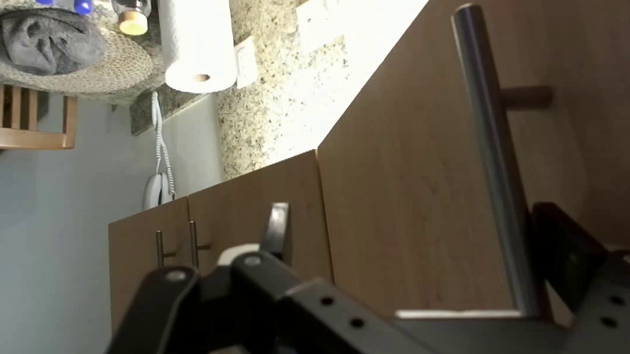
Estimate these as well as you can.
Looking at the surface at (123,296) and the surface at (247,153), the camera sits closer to the surface at (123,296).
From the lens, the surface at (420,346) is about 75 mm away.
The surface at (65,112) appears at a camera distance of 1544 mm.
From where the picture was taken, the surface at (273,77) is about 1023 mm away.
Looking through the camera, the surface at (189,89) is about 1020 mm away.
